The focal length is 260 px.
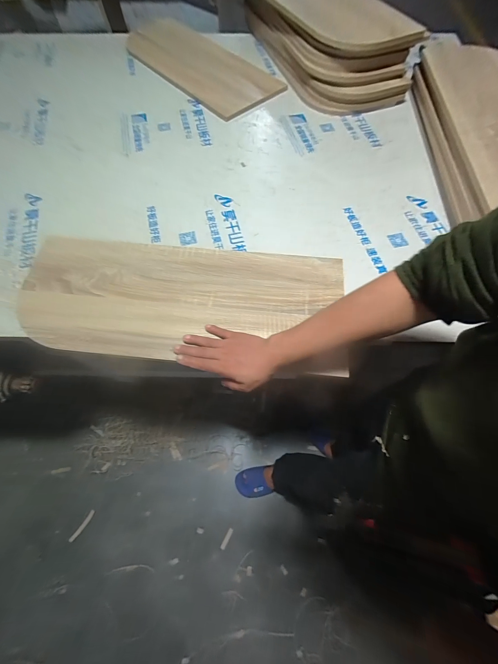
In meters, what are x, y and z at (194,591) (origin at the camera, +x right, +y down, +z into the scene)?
(-0.192, 0.914, 0.932)

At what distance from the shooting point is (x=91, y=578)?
0.954 m

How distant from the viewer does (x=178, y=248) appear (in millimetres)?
525

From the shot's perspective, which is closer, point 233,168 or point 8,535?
point 233,168

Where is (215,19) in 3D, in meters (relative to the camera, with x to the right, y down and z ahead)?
(-0.215, -2.005, 1.699)

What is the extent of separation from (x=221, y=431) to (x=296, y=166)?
99.4cm

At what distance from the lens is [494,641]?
255 millimetres

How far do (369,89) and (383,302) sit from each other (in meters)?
0.752

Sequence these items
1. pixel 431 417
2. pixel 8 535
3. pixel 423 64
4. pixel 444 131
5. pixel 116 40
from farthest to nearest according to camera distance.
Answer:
1. pixel 8 535
2. pixel 116 40
3. pixel 423 64
4. pixel 444 131
5. pixel 431 417

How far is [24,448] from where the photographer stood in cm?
114.8

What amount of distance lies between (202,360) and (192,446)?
2.769 feet

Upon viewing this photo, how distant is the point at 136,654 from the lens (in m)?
0.880

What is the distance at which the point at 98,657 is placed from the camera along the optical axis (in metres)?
0.882

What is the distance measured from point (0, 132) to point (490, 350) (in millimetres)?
1142

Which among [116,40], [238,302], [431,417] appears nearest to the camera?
[431,417]

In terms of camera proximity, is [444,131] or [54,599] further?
[54,599]

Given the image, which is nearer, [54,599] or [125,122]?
[125,122]

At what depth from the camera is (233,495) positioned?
1058 millimetres

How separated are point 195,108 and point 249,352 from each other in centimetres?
76.0

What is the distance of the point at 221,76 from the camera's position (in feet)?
2.554

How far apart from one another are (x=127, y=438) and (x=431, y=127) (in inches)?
56.22

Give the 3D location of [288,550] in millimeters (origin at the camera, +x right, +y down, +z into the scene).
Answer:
(148, 811, 983)

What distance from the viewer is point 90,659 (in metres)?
0.882
